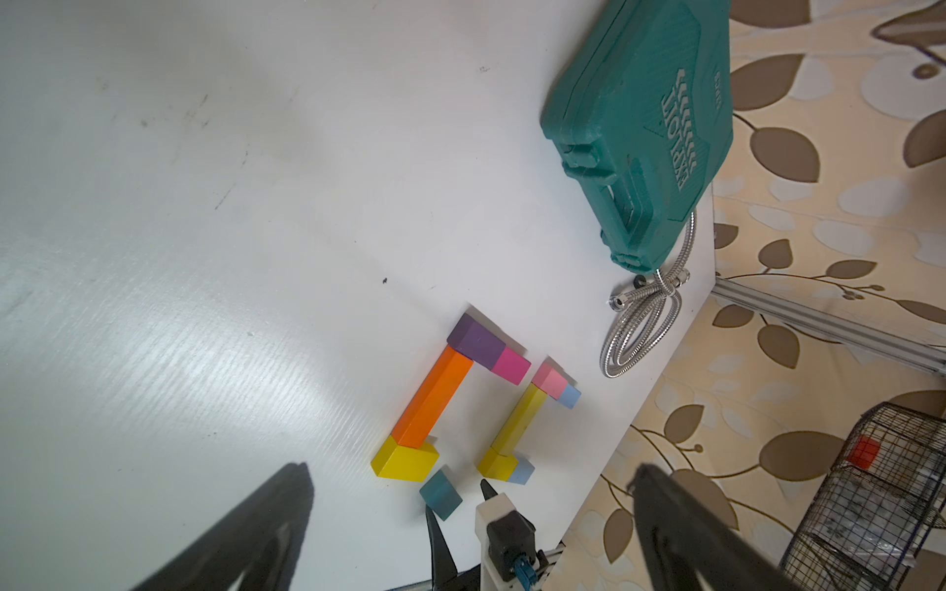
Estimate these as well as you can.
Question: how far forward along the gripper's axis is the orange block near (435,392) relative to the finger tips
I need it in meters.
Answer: 0.157 meters

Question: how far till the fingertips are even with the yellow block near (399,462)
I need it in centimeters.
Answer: 13.2 centimeters

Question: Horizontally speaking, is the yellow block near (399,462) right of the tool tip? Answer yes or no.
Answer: No

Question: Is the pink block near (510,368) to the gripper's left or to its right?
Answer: Right

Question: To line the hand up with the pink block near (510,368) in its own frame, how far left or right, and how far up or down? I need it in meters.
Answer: 0.040 meters to the right and 0.129 meters down

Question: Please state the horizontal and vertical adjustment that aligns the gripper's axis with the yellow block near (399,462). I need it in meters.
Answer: 0.063 meters to the left and 0.164 meters down

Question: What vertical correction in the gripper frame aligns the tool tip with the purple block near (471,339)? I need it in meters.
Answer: 0.074 meters down

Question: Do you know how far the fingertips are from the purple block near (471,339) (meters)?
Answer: 0.192 meters

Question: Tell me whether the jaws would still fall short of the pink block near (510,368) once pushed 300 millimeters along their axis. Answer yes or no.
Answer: No

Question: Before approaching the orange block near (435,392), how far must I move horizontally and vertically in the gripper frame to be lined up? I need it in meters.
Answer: 0.032 meters to the left and 0.112 meters down

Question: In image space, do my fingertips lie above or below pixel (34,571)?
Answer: Above

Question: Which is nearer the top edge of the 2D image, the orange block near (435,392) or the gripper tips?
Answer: The orange block near (435,392)

